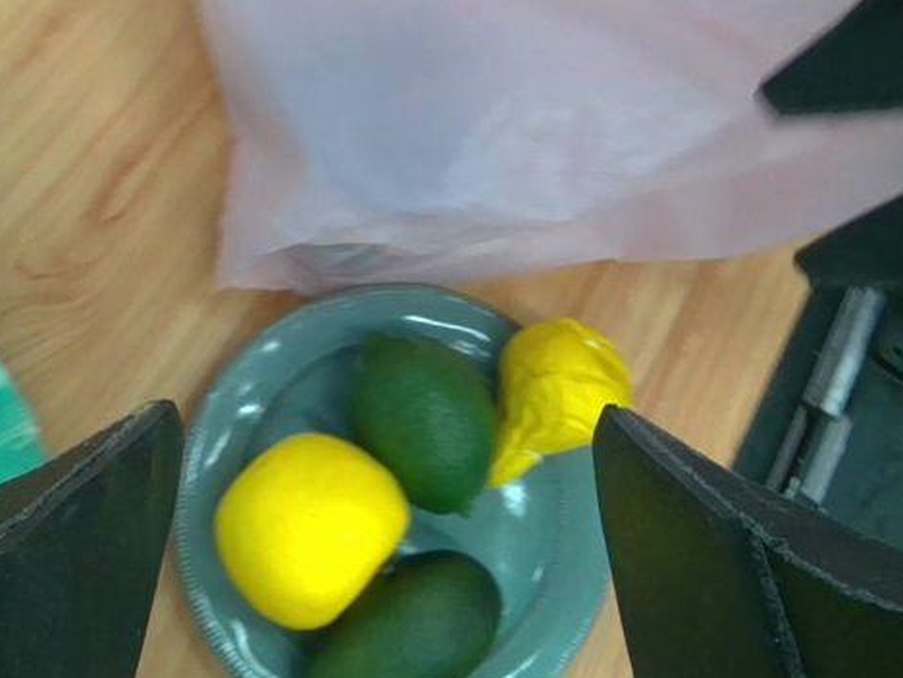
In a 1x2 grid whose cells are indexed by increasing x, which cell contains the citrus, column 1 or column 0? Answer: column 0
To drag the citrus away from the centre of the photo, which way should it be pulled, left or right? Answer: left
